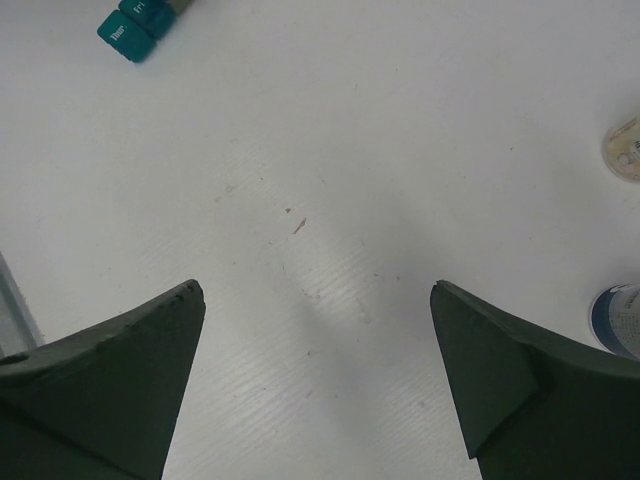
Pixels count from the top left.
Question: The spot at (163, 246) is how far from the camera?
Answer: ~32 cm

Question: Could you estimate how far the spot at (620, 152) is from the camera?
Answer: ~27 cm

Question: Tell me how far into the scene the spot at (553, 443) sits, measured from the camera.
Answer: ~7 cm

Question: Estimate how far from the lens the spot at (227, 309) is.
Answer: ~31 cm

